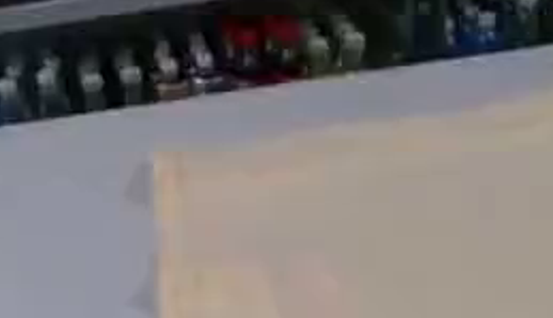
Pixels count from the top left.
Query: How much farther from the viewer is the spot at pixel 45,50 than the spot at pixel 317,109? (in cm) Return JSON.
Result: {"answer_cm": 86.3}
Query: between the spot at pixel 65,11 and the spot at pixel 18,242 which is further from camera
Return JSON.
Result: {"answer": "spot at pixel 65,11"}
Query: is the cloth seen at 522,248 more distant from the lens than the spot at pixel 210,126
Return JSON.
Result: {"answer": false}
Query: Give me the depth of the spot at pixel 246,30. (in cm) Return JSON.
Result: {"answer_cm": 133.9}
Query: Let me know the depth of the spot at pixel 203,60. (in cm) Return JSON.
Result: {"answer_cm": 132.2}
